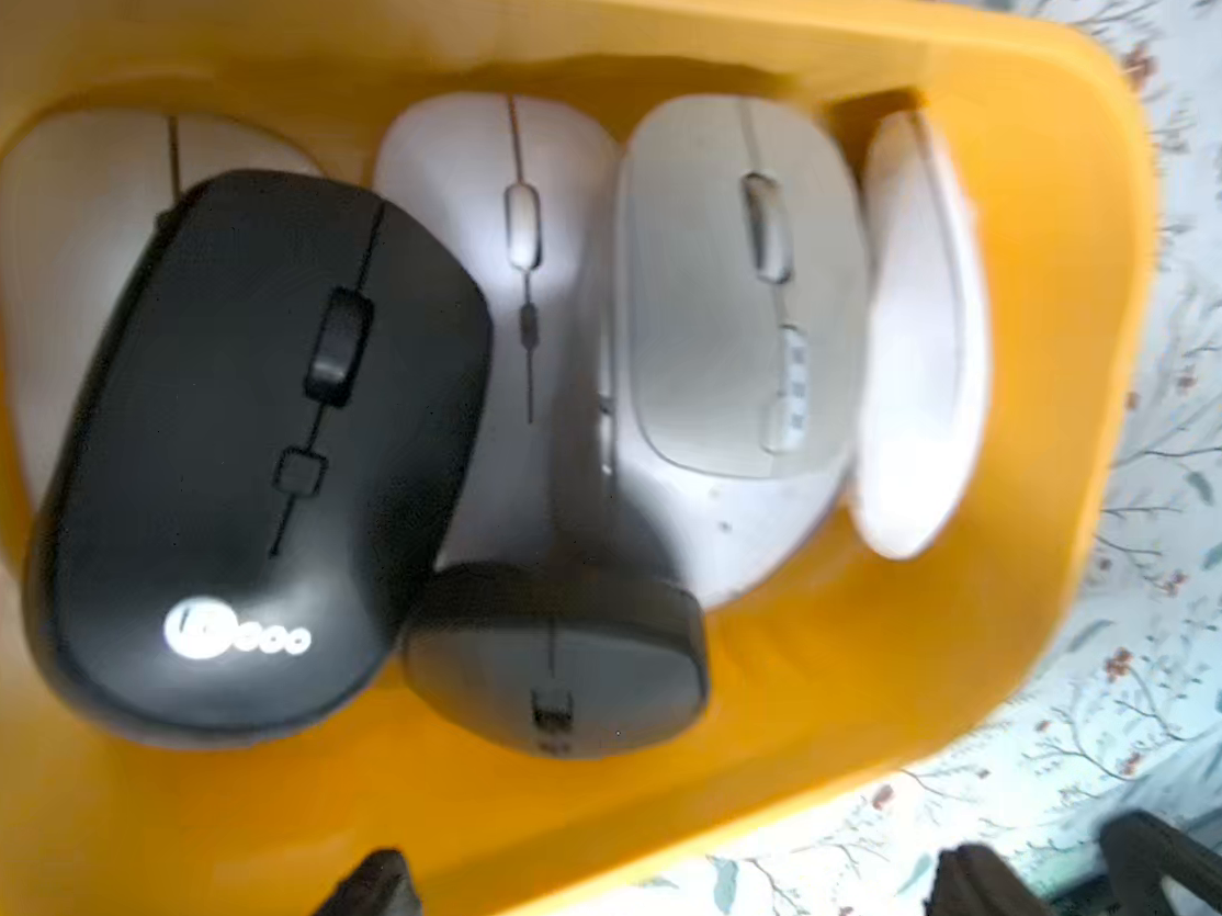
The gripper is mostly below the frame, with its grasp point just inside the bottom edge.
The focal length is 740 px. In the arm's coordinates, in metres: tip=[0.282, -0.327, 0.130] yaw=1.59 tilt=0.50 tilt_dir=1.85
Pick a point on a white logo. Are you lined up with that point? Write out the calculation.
White logo: at (205, 629)
Spot straight below the gripper: (567, 713)
Gap right in the picture ≈ -0.051 m
Gap up in the picture ≈ 0.021 m
Picture right, in the arm's axes = (cos(yaw), sin(yaw)) = (cos(1.59), sin(1.59)) = (-0.019, 1.000)
Picture up, in the arm's axes = (-sin(yaw), cos(yaw)) = (-1.000, -0.019)
Move = gap right * picture right + gap up * picture up = -0.051 * (-0.019, 1.000) + 0.021 * (-1.000, -0.019) = (-0.020, -0.051) m
New position = tip + move = (0.282, -0.327) + (-0.020, -0.051) = (0.262, -0.378) m
Length of the move = sqrt((-0.020)^2 + (-0.051)^2) = 0.055 m
Lined up (within 0.02 m)? 0.055 >= 0.02, so no
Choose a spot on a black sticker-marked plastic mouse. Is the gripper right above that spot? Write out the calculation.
Black sticker-marked plastic mouse: at (556, 662)
Spot straight below the gripper: (567, 713)
Gap right in the picture ≈ -0.002 m
Gap up in the picture ≈ 0.012 m
Picture right, in the arm's axes = (cos(yaw), sin(yaw)) = (cos(1.59), sin(1.59)) = (-0.019, 1.000)
Picture up, in the arm's axes = (-sin(yaw), cos(yaw)) = (-1.000, -0.019)
Move = gap right * picture right + gap up * picture up = -0.002 * (-0.019, 1.000) + 0.012 * (-1.000, -0.019) = (-0.012, -0.002) m
New position = tip + move = (0.282, -0.327) + (-0.012, -0.002) = (0.270, -0.329) m
Length of the move = sqrt((-0.012)^2 + (-0.002)^2) = 0.012 m
Lined up (within 0.02 m)? 0.012 < 0.02, so yes
